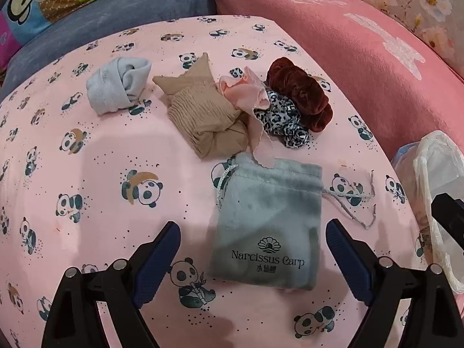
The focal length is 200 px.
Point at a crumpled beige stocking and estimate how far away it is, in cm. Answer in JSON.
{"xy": [200, 110], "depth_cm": 14.6}
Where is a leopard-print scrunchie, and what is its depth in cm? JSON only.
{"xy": [281, 119], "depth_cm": 14.8}
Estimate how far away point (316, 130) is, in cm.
16.5
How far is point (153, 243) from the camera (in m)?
0.08
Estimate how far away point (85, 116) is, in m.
0.15
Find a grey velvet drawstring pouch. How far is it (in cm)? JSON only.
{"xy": [268, 223], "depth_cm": 13.0}
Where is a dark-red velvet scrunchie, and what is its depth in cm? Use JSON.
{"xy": [298, 90], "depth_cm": 14.8}
